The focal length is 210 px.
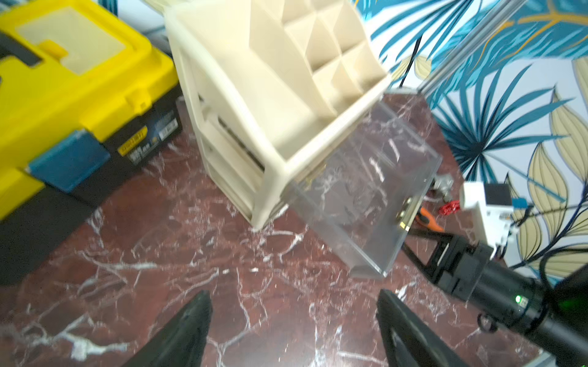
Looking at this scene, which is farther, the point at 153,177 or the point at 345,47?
the point at 153,177

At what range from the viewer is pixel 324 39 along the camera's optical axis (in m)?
0.238

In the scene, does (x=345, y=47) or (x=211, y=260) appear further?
(x=211, y=260)

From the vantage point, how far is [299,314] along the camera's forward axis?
0.370m

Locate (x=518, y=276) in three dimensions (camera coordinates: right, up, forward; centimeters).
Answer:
(25.3, -9.8, 22.9)

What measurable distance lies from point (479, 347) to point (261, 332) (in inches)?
18.37

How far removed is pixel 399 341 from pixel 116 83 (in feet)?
1.181

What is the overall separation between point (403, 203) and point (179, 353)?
0.893 feet

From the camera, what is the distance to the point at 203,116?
0.265m

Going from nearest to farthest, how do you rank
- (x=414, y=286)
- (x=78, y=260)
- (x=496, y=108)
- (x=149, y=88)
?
(x=149, y=88)
(x=78, y=260)
(x=414, y=286)
(x=496, y=108)

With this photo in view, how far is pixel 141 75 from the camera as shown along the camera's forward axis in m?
0.277

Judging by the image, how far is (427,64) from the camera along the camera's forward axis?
65.3cm

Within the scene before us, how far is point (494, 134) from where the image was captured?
0.575m

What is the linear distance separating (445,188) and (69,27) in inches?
29.71

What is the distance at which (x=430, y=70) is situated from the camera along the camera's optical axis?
2.233 feet

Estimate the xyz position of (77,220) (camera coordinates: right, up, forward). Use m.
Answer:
(-0.334, -0.055, 0.318)

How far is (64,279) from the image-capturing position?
0.307m
